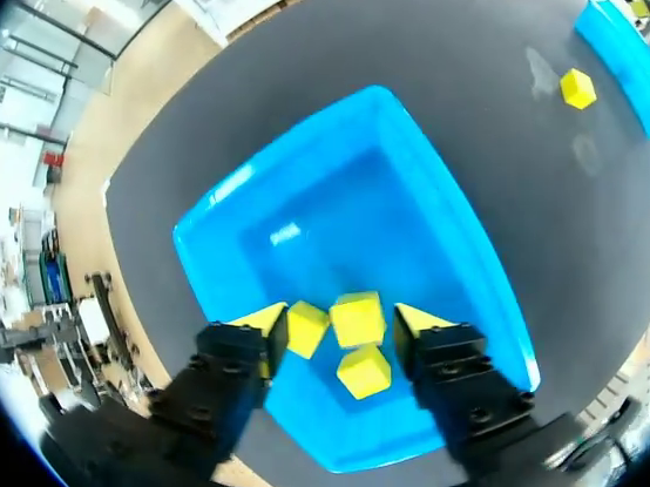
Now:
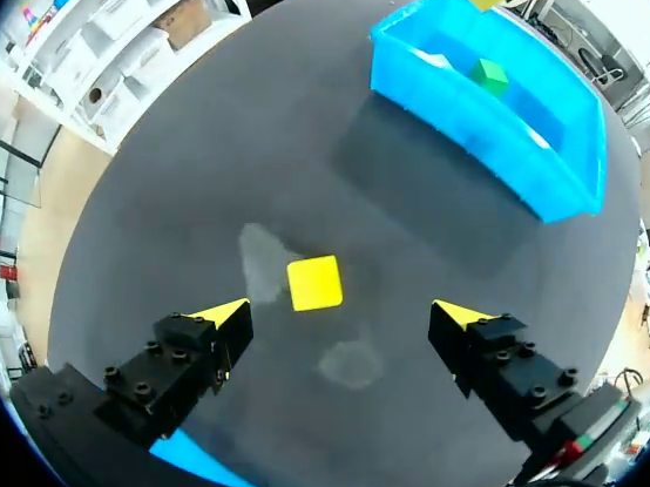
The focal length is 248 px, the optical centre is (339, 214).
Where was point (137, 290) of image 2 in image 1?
[423, 49]
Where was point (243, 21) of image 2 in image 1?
out of view
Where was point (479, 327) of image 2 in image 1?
on the gripper
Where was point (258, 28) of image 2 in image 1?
out of view
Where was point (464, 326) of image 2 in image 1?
on the gripper
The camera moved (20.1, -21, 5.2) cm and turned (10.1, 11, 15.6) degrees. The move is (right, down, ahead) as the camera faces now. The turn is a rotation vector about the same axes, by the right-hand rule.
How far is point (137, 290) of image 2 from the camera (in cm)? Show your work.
Same point in image 1: (423, 49)
Lens distortion: too large to triangulate
Estimated depth: about 17.5 cm
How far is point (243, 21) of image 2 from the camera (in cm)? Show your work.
Same point in image 1: out of view, so can't triangulate
Estimated depth: about 103.7 cm
